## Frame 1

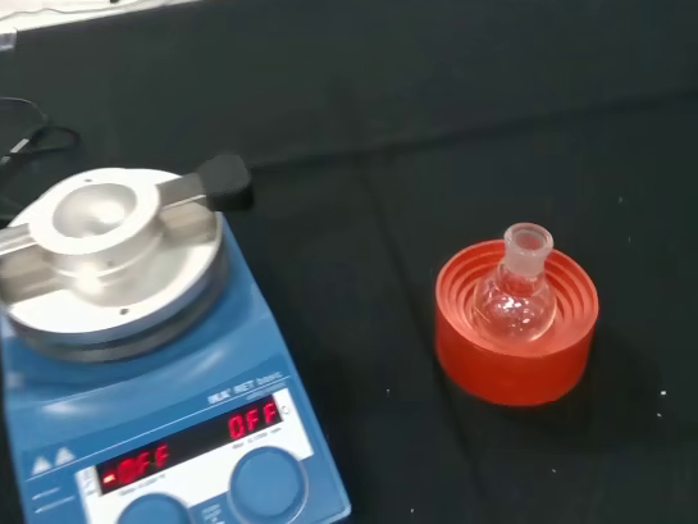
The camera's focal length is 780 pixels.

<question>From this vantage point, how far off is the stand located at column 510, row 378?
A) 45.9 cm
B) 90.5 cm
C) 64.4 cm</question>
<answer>A)</answer>
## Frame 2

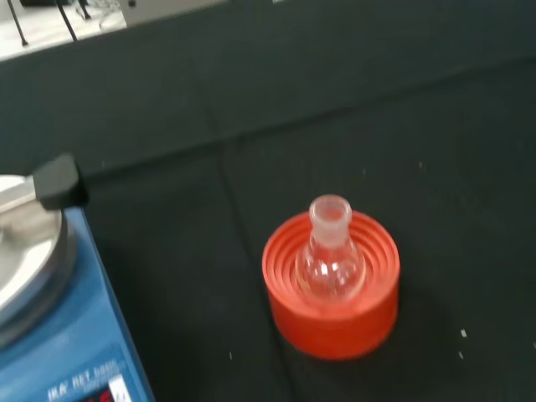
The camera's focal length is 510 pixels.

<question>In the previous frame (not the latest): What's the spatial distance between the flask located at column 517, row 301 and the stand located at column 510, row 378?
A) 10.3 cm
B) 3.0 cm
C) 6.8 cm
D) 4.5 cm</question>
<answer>D)</answer>
